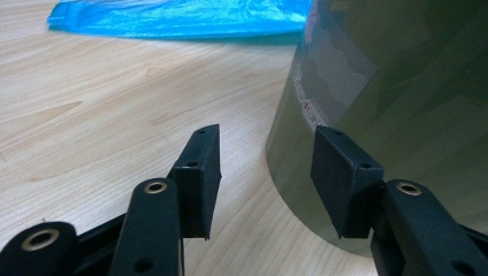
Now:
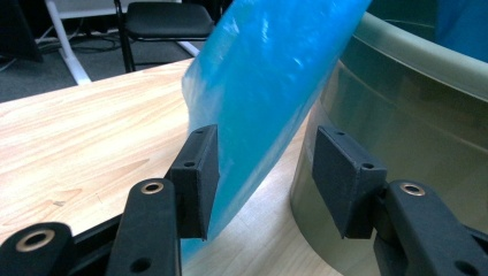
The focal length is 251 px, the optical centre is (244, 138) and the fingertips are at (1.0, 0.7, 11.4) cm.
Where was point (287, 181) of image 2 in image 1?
[264, 130]
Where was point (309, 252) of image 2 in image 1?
[290, 217]
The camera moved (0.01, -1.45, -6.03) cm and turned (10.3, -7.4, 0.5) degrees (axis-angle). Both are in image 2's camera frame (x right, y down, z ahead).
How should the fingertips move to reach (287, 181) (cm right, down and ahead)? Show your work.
Match in image 1: (264, 130)
Lens distortion: small
With the camera's turn undone = (264, 130) rotated by (-10.3, 7.4, -0.5) degrees = (298, 175)
Parallax in x = 298 − 287 = 11 px
Pixels from centre = 298 − 244 = 54 px
Depth = (focal length × move right − pixels from centre × move ahead) ÷ parallax = (251 × 0.01 − 54 × (-6.03)) ÷ 11 = (2.51 − (-325.62)) ÷ 11 = 328.13 ÷ 11 = 29.8 cm
Right of the camera = (x − centre x) × depth ÷ focal length = (287 − 244) × 29.8 ÷ 251 = 5.1 cm
Down from the camera = (y − centre y) × depth ÷ focal length = (181 − 138) × 29.8 ÷ 251 = 5.1 cm
From the fingertips = (right, down, depth) − fingertips = (5.1, 5.1, 29.8) − (1.0, 0.7, 11.4) = (4.1, 4.4, 18.4) cm
Between the fingers? no
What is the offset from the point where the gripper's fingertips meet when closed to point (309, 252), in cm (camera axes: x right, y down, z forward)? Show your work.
Match in image 1: (290, 217)
Lens distortion: small
With the camera's turn undone = (290, 217) rotated by (-10.3, 7.4, -0.5) degrees = (331, 274)
Parallax in x = 331 − 309 = 22 px
Pixels from centre = 331 − 244 = 87 px
Depth = (focal length × move right − pixels from centre × move ahead) ÷ parallax = (251 × 0.01 − 87 × (-6.03)) ÷ 22 = (2.51 − (-524.61)) ÷ 22 = 527.12 ÷ 22 = 24.0 cm
Right of the camera = (x − centre x) × depth ÷ focal length = (309 − 244) × 24.0 ÷ 251 = 6.2 cm
Down from the camera = (y − centre y) × depth ÷ focal length = (252 − 138) × 24.0 ÷ 251 = 10.9 cm
From the fingertips = (right, down, depth) − fingertips = (6.2, 10.9, 24.0) − (1.0, 0.7, 11.4) = (5.2, 10.2, 12.6) cm
Between the fingers? no
